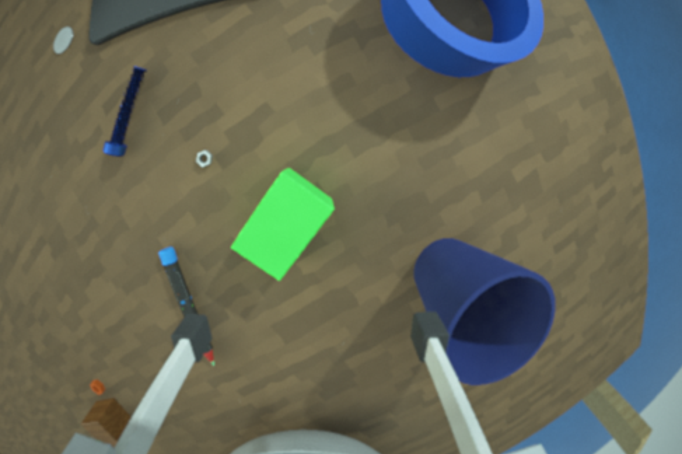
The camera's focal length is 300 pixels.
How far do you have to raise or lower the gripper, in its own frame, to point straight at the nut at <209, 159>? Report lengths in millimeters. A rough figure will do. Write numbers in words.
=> up sixty-five millimetres
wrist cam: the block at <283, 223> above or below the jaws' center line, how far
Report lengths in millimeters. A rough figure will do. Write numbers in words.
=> up twenty-seven millimetres
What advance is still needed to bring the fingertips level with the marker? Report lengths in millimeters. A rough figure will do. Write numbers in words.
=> eighty-six millimetres
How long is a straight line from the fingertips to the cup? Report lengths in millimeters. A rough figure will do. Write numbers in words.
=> one hundred thirty-eight millimetres
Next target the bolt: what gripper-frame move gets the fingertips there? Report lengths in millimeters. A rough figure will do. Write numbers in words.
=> left one hundred thirty-six millimetres, up one hundred four millimetres, forward eighty-six millimetres
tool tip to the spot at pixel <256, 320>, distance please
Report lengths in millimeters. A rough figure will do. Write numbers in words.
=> one hundred twenty-five millimetres
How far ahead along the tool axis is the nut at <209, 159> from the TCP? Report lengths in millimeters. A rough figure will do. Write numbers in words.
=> ninety-five millimetres
